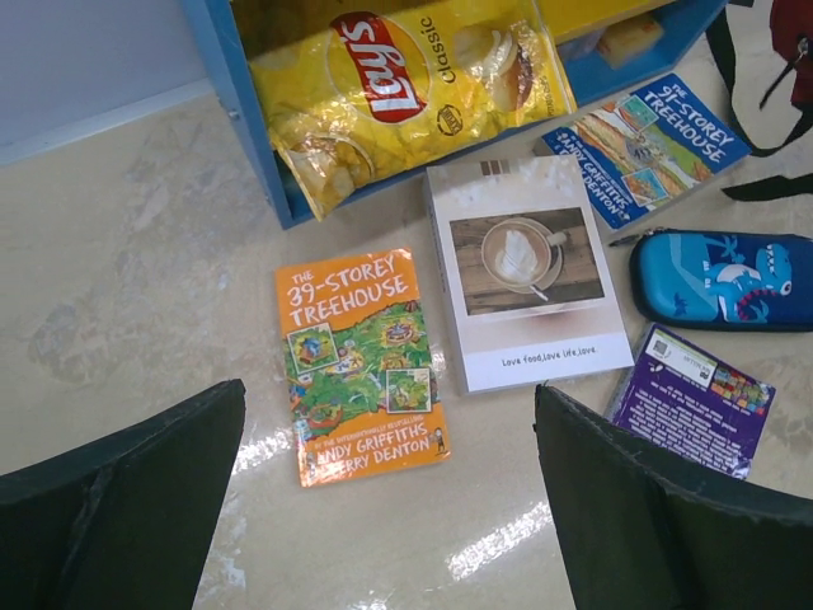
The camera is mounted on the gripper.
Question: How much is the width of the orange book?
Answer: 5.1 in

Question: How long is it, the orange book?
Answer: 7.6 in

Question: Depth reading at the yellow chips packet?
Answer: 14.4 in

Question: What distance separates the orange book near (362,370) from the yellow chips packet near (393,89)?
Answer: 9.1 in

